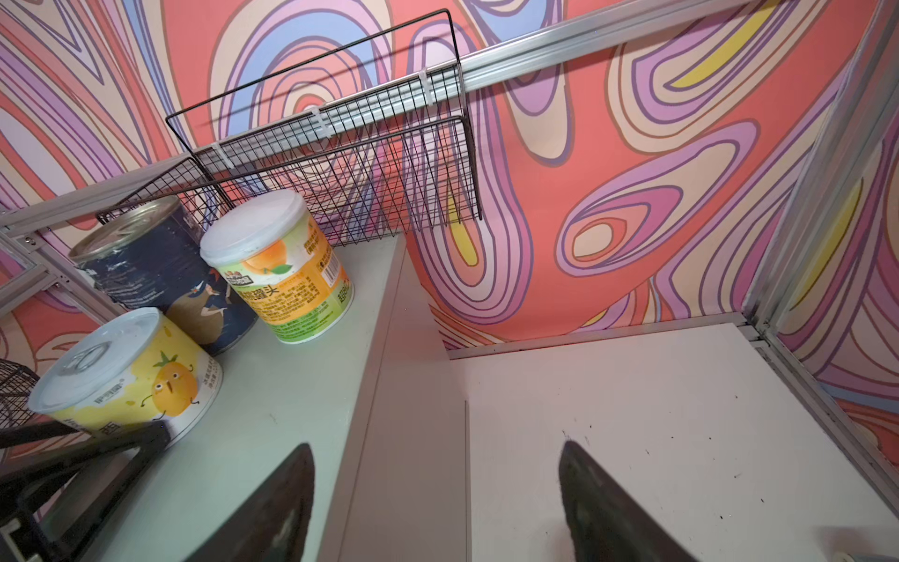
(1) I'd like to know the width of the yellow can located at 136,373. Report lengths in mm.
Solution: Best guess: 95 mm.
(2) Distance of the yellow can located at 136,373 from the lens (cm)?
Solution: Looks like 19.3 cm.
